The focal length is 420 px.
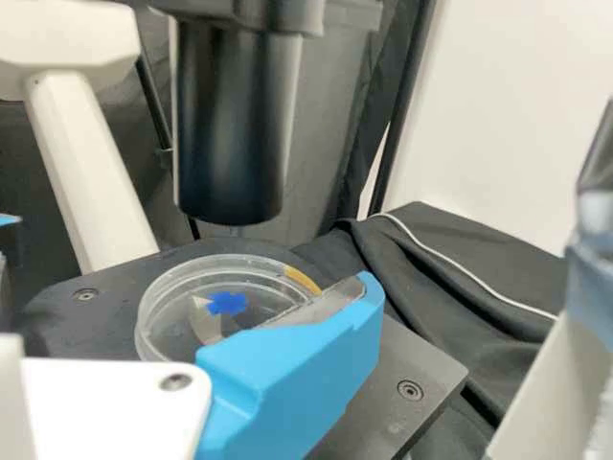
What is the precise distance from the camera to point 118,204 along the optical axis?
288 mm

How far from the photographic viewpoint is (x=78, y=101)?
309 millimetres

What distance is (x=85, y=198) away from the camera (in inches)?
11.10

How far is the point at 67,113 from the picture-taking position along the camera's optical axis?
0.987 feet

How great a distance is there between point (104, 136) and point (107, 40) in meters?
0.089

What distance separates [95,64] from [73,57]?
0.018 meters

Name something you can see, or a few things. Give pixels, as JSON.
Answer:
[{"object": "pale wedge", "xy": [202, 323]}, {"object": "small dark blue cross", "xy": [227, 305]}, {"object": "broad black cylinder", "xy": [229, 124]}]

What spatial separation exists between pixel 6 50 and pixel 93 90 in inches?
2.41

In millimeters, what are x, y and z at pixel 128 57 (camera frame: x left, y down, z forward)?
(152, -144, 354)

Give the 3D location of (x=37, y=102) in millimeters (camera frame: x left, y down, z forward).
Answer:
(194, -91, 301)

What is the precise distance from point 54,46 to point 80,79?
0.027m

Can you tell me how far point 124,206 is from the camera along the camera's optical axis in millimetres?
291

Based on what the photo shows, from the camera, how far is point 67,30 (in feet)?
1.025

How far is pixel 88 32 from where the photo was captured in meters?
0.325

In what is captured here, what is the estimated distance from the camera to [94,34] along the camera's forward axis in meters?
0.329
